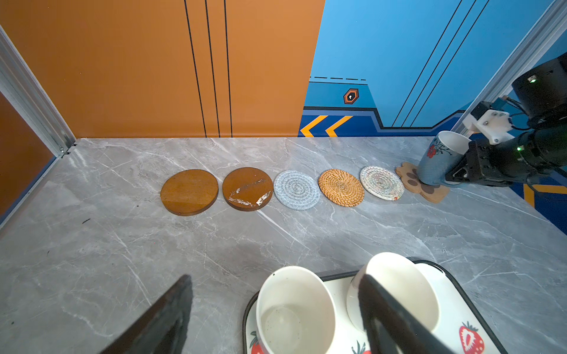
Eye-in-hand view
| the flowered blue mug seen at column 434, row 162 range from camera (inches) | 17.4 |
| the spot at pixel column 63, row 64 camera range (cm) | 40.6 |
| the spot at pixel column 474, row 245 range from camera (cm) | 40.5 |
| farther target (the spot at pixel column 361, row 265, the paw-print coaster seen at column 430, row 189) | paw-print coaster seen at column 430, row 189 |
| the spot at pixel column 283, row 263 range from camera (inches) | 13.3 |
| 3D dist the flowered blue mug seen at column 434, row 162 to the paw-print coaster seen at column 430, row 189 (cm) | 8.3 |
